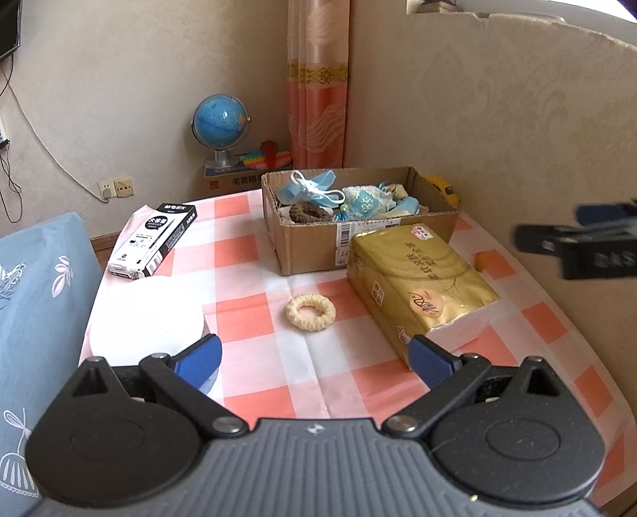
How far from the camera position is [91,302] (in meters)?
0.670

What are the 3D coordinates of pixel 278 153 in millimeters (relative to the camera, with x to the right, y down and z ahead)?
(-149, -460, 1134)

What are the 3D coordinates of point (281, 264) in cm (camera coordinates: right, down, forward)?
(-3.6, -0.3, 32.4)

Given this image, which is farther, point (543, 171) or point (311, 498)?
point (543, 171)

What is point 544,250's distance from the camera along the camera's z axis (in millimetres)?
132

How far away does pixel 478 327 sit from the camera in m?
0.243

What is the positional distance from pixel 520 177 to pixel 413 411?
42.3cm

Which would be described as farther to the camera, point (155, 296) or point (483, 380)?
point (155, 296)

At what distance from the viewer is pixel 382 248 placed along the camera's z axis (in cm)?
27.7

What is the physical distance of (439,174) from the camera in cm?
52.1

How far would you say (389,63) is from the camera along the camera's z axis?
56.7 centimetres

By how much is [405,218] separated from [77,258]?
31.79 inches

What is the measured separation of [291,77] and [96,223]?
1100 millimetres

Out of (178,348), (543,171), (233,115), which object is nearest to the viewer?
(178,348)

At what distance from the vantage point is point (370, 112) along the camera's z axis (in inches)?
27.96

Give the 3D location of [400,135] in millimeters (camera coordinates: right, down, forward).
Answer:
(196, -301, 611)

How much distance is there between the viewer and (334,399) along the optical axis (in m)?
0.222

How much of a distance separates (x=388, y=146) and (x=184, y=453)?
0.737m

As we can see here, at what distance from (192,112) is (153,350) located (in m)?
1.141

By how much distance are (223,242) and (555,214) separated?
45.3 cm

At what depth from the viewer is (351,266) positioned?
311 mm

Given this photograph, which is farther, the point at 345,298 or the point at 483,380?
the point at 345,298

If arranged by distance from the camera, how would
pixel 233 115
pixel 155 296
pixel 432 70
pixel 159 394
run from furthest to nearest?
pixel 233 115
pixel 432 70
pixel 155 296
pixel 159 394
